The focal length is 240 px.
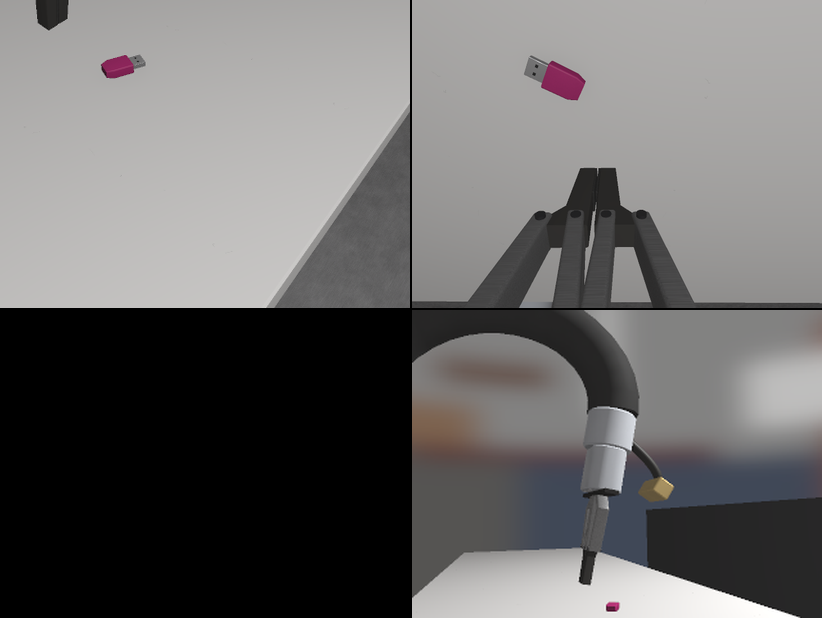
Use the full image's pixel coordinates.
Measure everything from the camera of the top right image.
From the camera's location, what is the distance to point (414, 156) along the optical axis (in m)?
0.20

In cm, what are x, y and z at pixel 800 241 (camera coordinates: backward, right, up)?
(-26.1, 19.7, -9.4)

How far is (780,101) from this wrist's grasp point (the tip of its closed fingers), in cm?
13.8

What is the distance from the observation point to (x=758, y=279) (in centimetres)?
30.4

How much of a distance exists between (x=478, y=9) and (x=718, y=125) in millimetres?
172

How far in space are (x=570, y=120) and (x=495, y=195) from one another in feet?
0.35

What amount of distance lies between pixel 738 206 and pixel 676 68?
0.15 meters

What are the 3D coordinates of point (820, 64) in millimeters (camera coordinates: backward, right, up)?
(-157, 131, 58)

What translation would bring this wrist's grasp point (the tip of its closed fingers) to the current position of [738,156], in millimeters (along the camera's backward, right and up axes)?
(-46, 110, 12)

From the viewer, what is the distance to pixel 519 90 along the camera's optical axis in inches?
6.49

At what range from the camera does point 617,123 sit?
7.07 inches

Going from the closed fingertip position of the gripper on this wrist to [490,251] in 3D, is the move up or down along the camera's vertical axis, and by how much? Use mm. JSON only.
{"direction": "down", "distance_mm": 92}

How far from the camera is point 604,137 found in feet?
0.61

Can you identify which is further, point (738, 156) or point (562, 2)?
point (738, 156)

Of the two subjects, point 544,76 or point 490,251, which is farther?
point 490,251

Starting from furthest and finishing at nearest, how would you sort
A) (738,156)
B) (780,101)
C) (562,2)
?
(738,156) → (780,101) → (562,2)

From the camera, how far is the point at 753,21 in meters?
0.14

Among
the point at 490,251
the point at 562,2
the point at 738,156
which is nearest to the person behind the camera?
the point at 562,2

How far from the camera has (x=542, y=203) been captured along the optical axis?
0.23m

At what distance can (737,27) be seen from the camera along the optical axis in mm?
144

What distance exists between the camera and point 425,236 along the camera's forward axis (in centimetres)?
25.2

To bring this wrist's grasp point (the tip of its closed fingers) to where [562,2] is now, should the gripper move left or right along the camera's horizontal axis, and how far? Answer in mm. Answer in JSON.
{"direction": "left", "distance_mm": 19}

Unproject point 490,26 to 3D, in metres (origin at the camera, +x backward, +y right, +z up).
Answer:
(-0.143, -0.075, 0.075)

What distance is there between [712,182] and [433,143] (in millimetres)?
229

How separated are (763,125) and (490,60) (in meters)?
0.20

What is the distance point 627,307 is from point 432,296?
220.7 centimetres

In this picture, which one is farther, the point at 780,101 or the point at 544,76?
the point at 780,101
